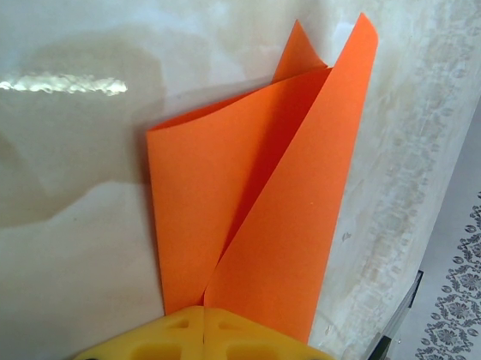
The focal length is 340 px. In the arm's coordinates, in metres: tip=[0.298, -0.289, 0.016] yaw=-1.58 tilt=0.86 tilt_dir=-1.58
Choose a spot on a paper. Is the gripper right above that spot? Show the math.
Paper: pixel (267, 198)
Spot straight below the gripper: (197, 319)
Error right in the image ~ 0.025 m
Error up in the image ~ 0.031 m
Image right, in the arm's axes = (cos(yaw), sin(yaw)) = (cos(-1.58), sin(-1.58)) = (-0.009, -1.000)
Image up, in the arm's axes = (-sin(yaw), cos(yaw)) = (1.000, -0.009)
Move = error right * image right + error up * image up = 0.025 * (-0.009, -1.000) + 0.031 * (1.000, -0.009) = (0.031, -0.025) m
Target = tip + move = (0.298, -0.289) + (0.031, -0.025) = (0.329, -0.314) m
Length of the move = sqrt(0.031**2 + (-0.025)**2) = 0.040 m
Lined up (within 0.02 m)? 0.040 >= 0.02, so no
